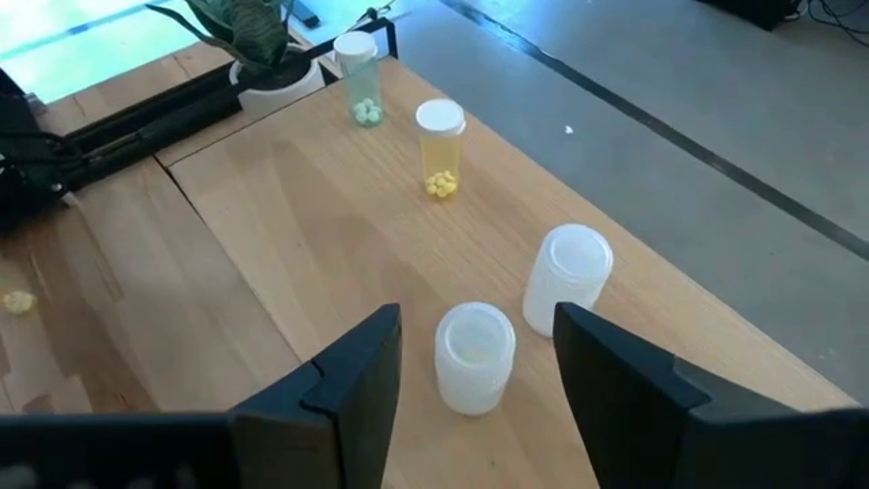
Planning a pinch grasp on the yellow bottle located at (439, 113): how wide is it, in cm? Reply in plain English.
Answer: Side to side, the width of the yellow bottle located at (439, 113) is about 2.3 cm.
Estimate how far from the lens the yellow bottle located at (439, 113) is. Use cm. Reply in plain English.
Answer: From where the picture was taken, the yellow bottle located at (439, 113) is about 24.2 cm away.
